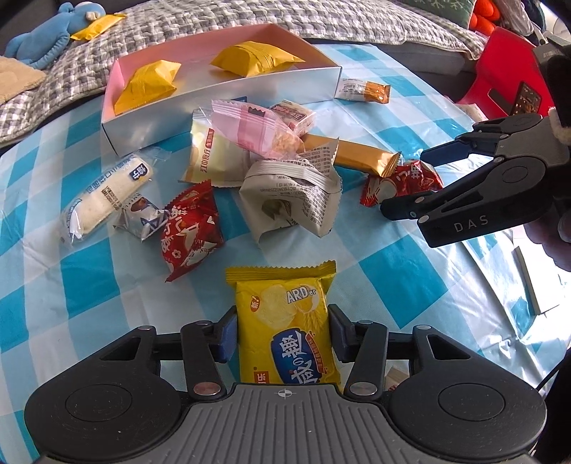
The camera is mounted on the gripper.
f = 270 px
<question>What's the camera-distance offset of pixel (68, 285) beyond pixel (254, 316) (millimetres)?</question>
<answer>about 31 mm</answer>
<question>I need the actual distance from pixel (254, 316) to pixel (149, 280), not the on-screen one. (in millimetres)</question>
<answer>about 93 mm</answer>
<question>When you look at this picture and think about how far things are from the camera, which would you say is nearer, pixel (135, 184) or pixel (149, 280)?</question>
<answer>pixel (149, 280)</answer>
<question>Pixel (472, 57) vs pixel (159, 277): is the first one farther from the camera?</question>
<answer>yep</answer>
